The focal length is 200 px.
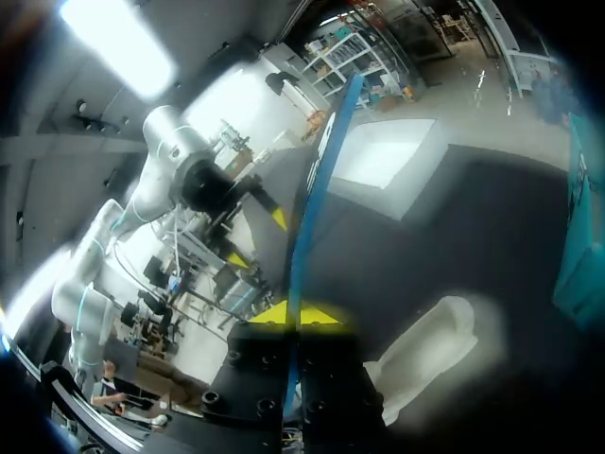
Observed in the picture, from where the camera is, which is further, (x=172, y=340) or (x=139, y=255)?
(x=139, y=255)

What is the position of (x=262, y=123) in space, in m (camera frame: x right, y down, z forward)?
(-0.776, -2.416, 4.062)

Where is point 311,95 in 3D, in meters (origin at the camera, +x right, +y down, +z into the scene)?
(0.373, -3.297, 4.098)

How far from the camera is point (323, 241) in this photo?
582mm

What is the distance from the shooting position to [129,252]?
12.538ft

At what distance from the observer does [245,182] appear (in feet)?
1.03

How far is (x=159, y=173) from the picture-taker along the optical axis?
31.2 cm

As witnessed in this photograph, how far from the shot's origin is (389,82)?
7.741 ft

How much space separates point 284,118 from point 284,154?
10.171 ft

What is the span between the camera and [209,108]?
137.89 inches

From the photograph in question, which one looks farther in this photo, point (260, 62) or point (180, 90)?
point (260, 62)

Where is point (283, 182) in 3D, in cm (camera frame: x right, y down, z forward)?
(-8.2, -29.2, 121.2)

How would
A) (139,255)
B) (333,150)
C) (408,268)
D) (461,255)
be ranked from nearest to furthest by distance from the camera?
(333,150), (461,255), (408,268), (139,255)

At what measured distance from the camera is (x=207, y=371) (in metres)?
1.77

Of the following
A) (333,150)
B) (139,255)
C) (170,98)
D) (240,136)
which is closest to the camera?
(333,150)

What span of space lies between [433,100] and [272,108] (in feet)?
11.23

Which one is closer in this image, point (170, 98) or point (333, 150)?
point (333, 150)

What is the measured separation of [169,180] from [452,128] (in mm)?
2395

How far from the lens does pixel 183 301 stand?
2430 millimetres

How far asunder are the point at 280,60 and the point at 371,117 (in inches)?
113.50

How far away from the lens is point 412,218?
0.39 metres

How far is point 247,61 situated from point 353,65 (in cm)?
247.4

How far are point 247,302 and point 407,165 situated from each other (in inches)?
76.41
